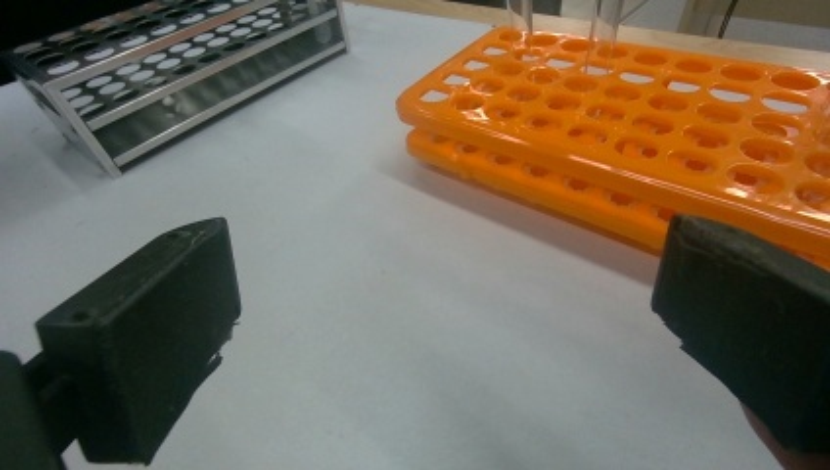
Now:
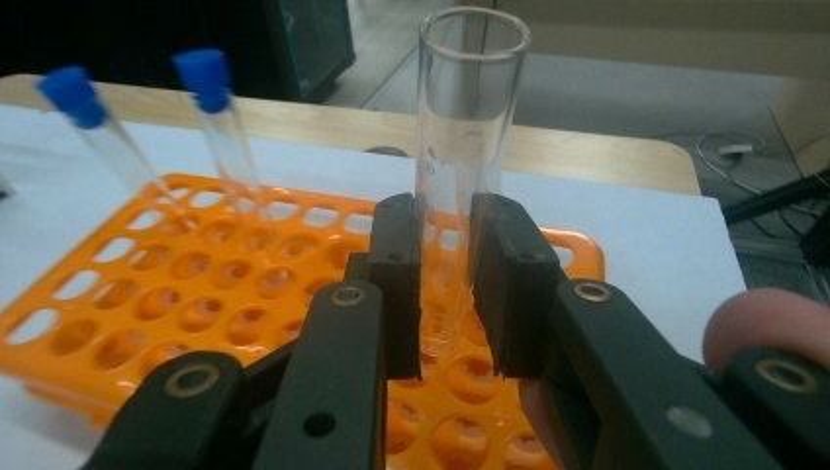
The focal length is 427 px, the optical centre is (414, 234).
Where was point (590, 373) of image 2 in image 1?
on the gripper
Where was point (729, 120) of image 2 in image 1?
out of view
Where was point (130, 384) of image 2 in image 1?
[519, 131]
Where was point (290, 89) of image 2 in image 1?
hidden
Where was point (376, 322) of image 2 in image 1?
on the gripper
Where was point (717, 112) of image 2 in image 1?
out of view
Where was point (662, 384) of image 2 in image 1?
on the gripper
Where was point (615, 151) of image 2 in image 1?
out of view
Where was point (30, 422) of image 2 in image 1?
[398, 176]
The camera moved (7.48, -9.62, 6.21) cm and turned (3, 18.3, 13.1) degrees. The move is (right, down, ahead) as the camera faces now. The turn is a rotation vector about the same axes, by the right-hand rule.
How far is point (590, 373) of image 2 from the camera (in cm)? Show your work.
Match in image 1: it moves with the camera, so can't triangulate
Depth by eye ≈ 6.0 cm
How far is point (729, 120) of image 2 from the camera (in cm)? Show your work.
Match in image 1: out of view, so can't triangulate
Depth by eye ≈ 162.9 cm
